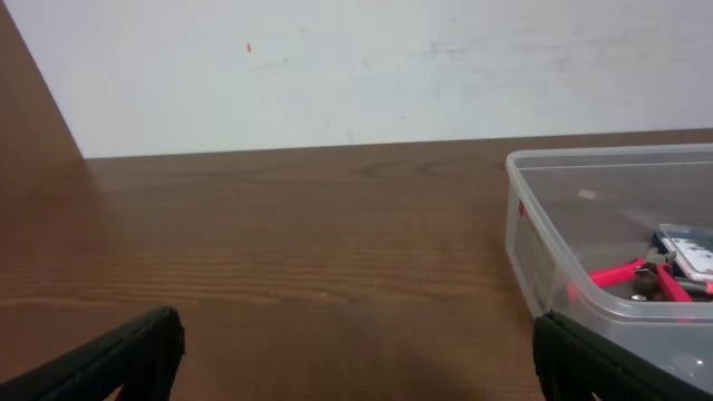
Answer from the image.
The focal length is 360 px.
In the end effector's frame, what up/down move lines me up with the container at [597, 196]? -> Shift 71mm down.
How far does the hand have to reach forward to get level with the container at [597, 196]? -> 232mm from the fingertips.
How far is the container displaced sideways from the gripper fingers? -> My estimate is 222mm to the right.
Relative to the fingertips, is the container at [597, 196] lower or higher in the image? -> In the image, the container at [597, 196] appears higher than the fingertips.
